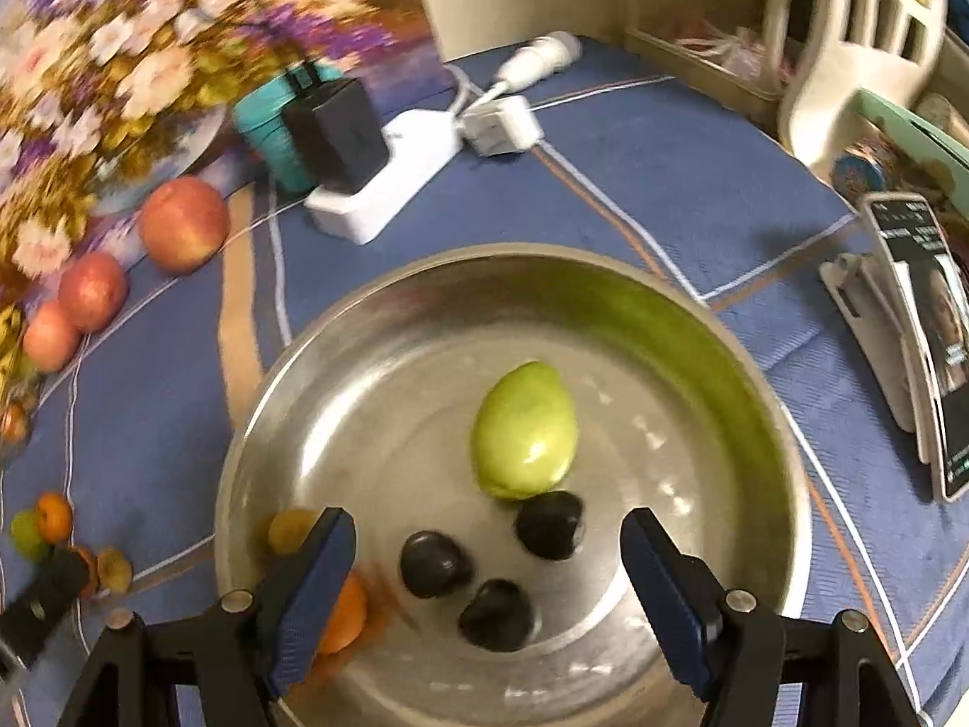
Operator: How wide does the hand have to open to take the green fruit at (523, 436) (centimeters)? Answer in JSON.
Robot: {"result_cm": 3.9}
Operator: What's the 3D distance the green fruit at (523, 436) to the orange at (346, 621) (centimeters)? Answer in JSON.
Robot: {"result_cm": 9.7}
